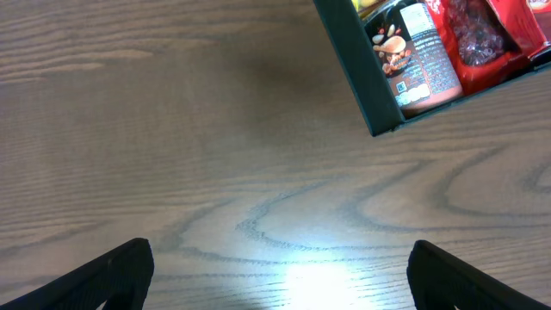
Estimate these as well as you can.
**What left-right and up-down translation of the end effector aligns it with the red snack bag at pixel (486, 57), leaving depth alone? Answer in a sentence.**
To aim the arm at the red snack bag at pixel (486, 57), jog it 19.1 centimeters right and 4.1 centimeters up.

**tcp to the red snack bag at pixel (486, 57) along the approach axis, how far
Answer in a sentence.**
Along where the gripper points, the separation between its tips and the red snack bag at pixel (486, 57) is 19.6 centimeters.

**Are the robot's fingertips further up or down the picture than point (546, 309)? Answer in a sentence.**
The robot's fingertips are further up in the picture.

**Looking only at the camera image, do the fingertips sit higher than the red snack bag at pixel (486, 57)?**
No.

